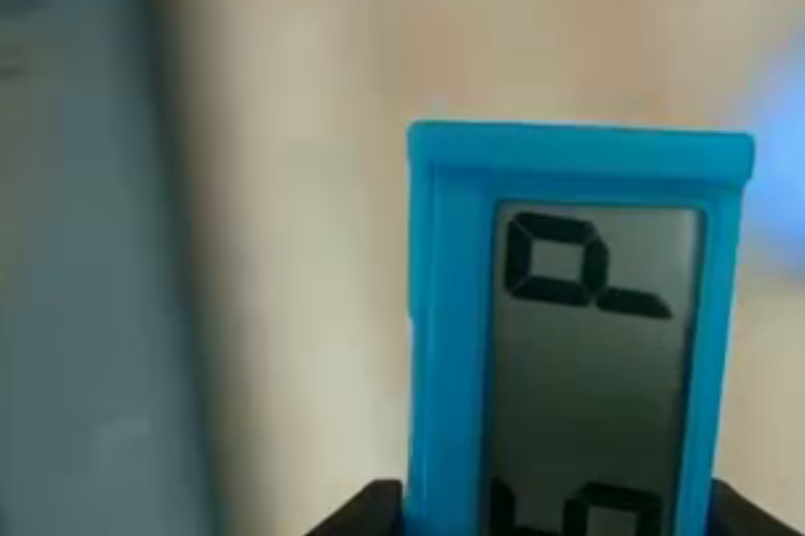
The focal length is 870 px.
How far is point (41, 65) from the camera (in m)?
2.315
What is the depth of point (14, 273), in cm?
240.5
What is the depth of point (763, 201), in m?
0.226
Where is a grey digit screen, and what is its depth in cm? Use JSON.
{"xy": [582, 401], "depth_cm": 8.8}
